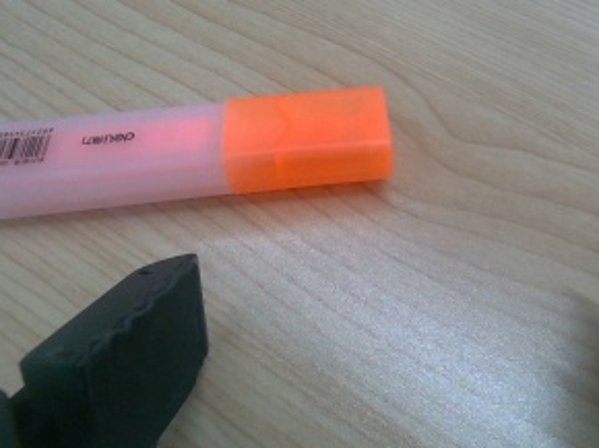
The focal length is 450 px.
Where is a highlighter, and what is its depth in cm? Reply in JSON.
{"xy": [265, 143], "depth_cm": 10.5}
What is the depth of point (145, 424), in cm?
6.7
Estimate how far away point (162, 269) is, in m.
0.08
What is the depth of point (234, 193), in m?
0.11
